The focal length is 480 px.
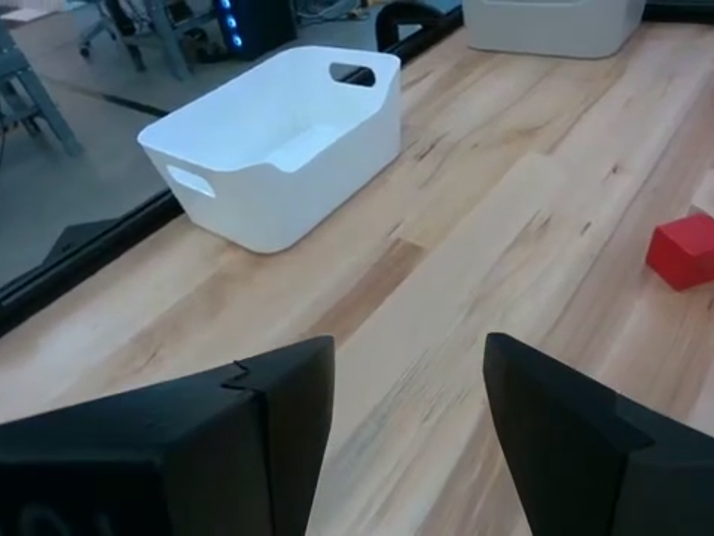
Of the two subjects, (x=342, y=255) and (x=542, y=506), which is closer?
(x=542, y=506)

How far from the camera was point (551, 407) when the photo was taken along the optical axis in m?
0.073

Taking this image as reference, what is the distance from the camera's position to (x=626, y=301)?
0.283 m

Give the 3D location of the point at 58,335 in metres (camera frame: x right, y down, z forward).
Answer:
(-0.218, 0.050, 0.353)

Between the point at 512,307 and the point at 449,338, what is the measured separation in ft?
0.148

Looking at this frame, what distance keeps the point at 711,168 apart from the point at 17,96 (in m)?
3.461

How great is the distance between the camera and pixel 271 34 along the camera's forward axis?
3.330 metres

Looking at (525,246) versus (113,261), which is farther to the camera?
(113,261)

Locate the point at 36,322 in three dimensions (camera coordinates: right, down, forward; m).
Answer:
(-0.245, 0.042, 0.369)

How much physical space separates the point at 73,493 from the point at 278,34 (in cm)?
374.0

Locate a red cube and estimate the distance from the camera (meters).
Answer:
(693, 247), 0.266 meters

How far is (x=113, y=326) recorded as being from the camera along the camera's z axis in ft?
1.148

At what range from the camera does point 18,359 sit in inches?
13.46

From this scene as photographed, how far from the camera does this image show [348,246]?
36.8 cm

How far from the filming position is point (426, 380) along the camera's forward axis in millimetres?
269

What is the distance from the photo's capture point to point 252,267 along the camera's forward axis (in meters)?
0.371

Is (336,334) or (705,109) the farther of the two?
(705,109)

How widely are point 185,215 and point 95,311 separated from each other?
120mm
